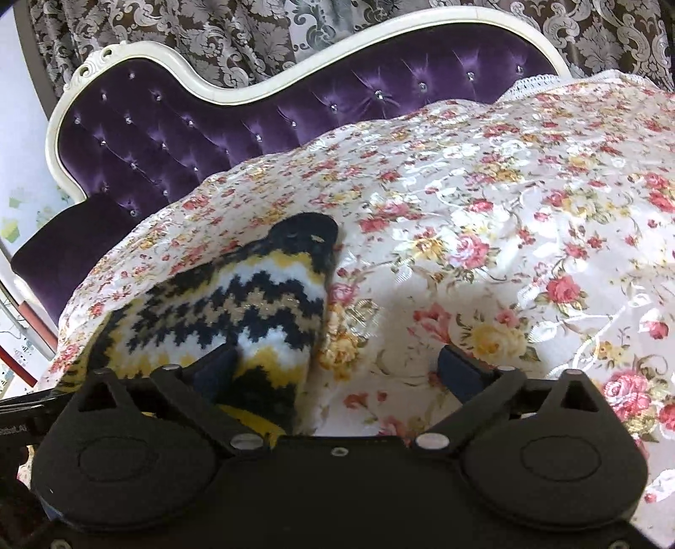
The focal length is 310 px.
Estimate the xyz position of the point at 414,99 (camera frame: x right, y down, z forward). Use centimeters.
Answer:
(13.1, -31.9, 49.2)

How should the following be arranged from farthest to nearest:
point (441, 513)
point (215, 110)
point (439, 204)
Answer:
1. point (215, 110)
2. point (439, 204)
3. point (441, 513)

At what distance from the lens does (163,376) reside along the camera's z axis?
8.0 centimetres

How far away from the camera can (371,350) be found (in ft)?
0.49

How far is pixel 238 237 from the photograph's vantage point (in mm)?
327

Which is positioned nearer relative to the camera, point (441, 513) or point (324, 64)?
point (441, 513)

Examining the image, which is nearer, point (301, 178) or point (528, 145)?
point (528, 145)

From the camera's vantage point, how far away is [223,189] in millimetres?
496

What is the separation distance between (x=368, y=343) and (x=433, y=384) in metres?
0.04

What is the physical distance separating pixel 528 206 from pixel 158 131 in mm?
777

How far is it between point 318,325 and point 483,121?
0.36m

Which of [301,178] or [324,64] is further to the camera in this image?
[324,64]

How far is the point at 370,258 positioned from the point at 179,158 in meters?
0.67

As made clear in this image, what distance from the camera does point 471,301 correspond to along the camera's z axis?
16.2 centimetres

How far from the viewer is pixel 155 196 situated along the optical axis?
0.68m

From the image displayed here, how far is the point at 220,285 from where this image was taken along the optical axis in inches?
7.12

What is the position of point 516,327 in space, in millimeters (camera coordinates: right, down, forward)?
(88, 25, 140)

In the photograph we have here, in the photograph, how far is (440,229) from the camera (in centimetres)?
20.5

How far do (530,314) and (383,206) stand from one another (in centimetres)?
15.3

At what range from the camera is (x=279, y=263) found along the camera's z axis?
0.17 m

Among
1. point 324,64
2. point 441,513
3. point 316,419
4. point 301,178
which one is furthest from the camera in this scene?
point 324,64

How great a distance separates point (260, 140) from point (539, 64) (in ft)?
1.96

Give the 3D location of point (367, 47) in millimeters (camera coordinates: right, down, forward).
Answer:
(48, -428, 472)
